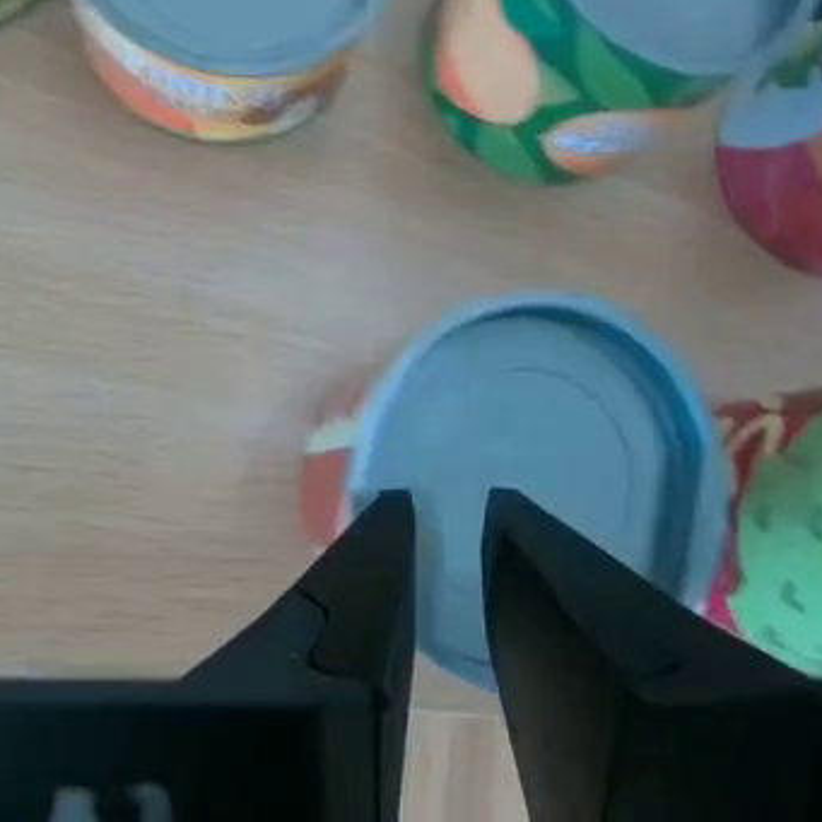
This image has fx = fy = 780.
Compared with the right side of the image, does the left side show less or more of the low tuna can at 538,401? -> less
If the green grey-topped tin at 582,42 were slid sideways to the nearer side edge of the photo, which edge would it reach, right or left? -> right
